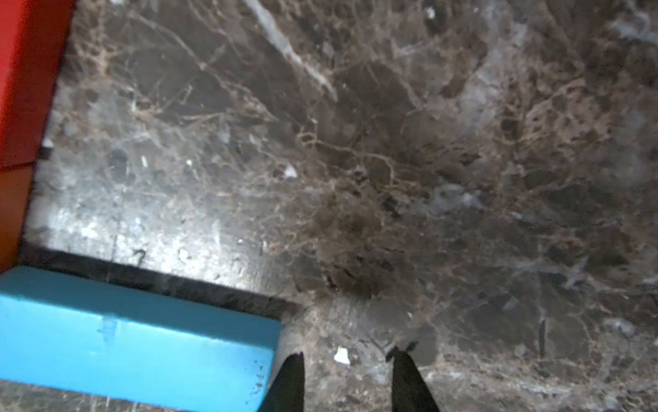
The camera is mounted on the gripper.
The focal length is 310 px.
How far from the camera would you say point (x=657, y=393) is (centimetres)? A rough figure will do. 13 cm
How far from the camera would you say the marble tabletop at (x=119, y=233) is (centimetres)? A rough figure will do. 11 cm
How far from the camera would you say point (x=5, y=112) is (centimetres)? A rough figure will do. 8 cm
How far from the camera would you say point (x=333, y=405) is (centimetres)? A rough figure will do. 13 cm
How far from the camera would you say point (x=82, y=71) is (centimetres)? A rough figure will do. 9 cm
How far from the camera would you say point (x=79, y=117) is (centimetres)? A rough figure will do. 10 cm
